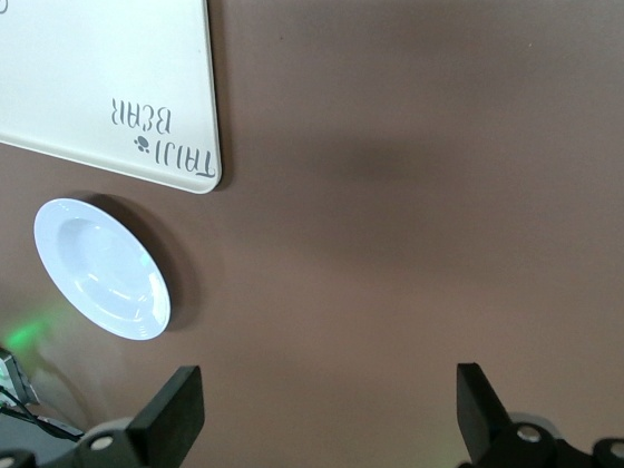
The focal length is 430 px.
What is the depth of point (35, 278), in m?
0.700
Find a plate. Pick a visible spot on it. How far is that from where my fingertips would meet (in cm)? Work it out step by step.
Where the fingertips would meet: at (330, 370), depth ≈ 16.4 cm
Plate: at (95, 261), depth ≈ 59.1 cm
Forward = object depth − fingertip depth = 59.1 − 16.4 = 42.7 cm
Right of the fingertips ≈ -35.4 cm
Down from the fingertips ≈ 0.6 cm
Distance = √(forward² + right² + down²) = √(42.7² + (-35.4)² + 0.6²) = 55.5 cm
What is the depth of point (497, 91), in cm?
32.1
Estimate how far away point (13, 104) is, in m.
0.516
